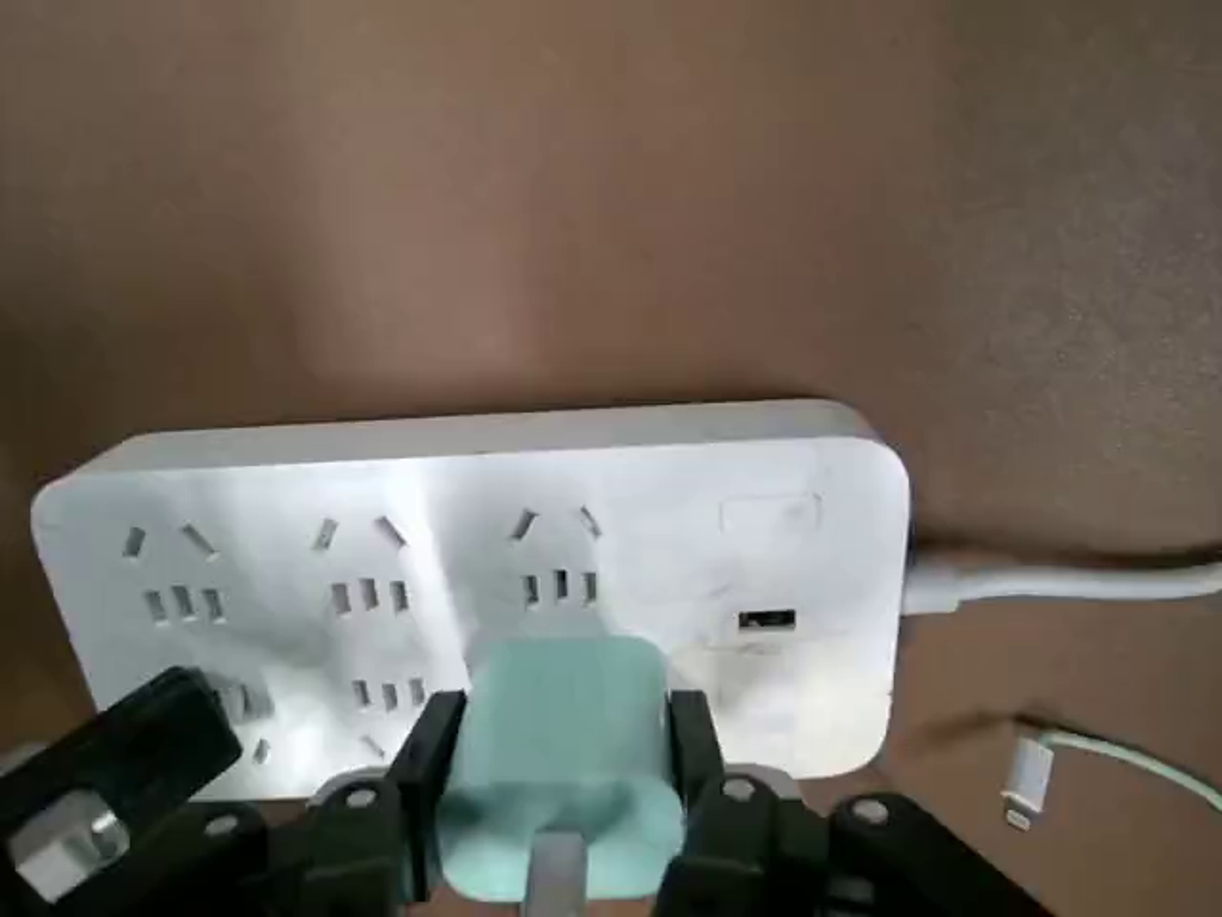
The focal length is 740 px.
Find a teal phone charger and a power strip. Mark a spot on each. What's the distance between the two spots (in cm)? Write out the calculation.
Teal phone charger: pixel (560, 719), depth ~ 13.4 cm
Power strip: pixel (671, 497), depth ~ 14.9 cm
Difference in the image plane ~ 4.5 cm
Depth difference = 14.9 - 13.4 = 1.5 cm
Distance = sqrt(difference in the image plane**2 + depth difference**2) = sqrt(4.5**2 + 1.5**2) = 4.7 cm
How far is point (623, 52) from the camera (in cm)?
14.6
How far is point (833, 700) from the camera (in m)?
0.17
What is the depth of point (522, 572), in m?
0.15
